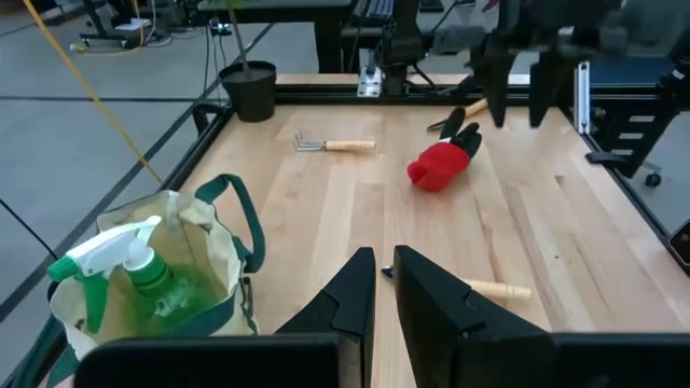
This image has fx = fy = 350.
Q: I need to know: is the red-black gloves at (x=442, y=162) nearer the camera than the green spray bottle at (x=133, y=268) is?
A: nope
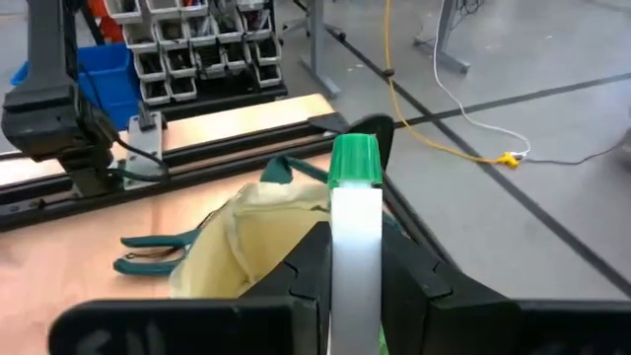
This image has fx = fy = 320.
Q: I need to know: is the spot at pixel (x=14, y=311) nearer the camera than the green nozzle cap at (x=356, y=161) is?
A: nope
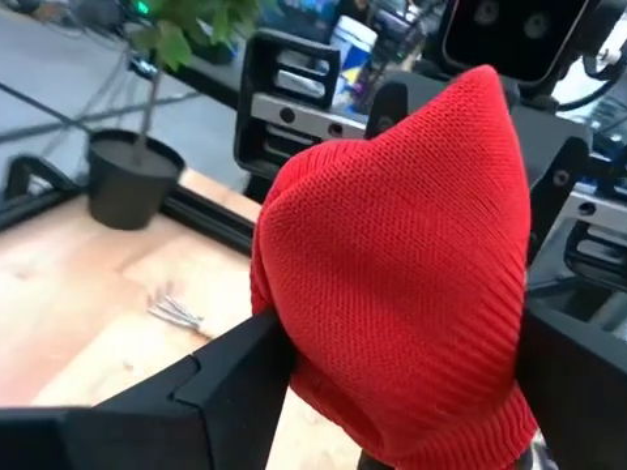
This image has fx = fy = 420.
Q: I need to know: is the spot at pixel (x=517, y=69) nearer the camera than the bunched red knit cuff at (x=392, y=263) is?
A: nope
